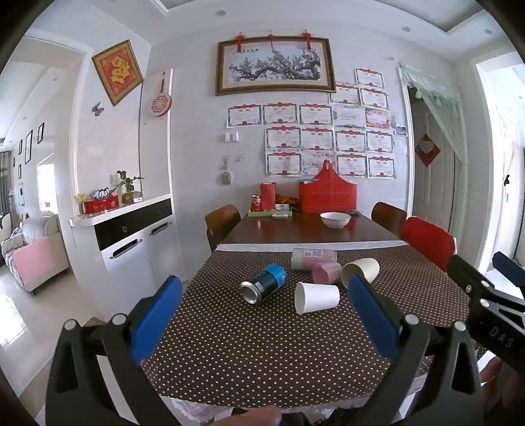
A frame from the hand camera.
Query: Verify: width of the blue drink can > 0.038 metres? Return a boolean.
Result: true
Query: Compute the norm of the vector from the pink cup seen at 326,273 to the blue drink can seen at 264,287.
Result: 0.164 metres
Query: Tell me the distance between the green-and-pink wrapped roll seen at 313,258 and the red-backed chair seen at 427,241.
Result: 0.628 metres
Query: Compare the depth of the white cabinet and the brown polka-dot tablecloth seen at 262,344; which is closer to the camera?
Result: the brown polka-dot tablecloth
